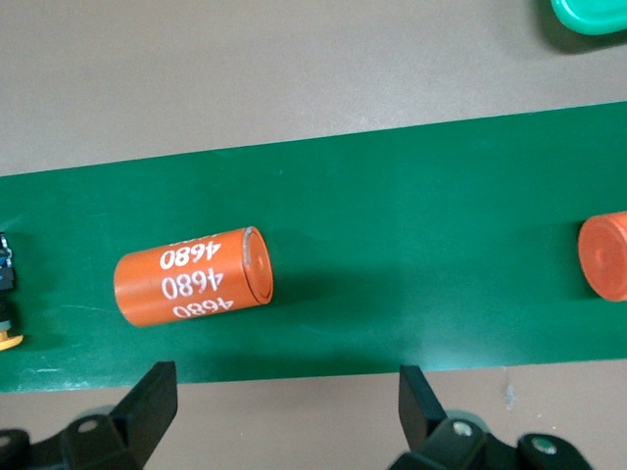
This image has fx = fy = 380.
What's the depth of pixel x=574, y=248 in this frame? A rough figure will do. approx. 9 in
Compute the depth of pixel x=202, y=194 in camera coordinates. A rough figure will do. approx. 9 in
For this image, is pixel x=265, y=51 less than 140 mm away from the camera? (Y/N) N
